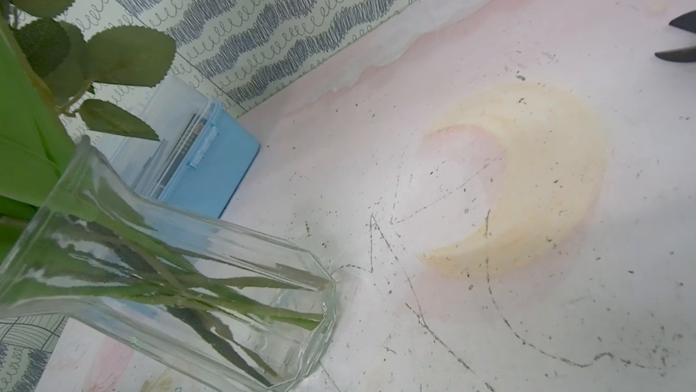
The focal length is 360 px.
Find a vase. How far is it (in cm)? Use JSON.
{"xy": [100, 252], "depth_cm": 17.7}
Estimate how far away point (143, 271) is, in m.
0.199
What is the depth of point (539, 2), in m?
0.305
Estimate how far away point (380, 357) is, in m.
0.242
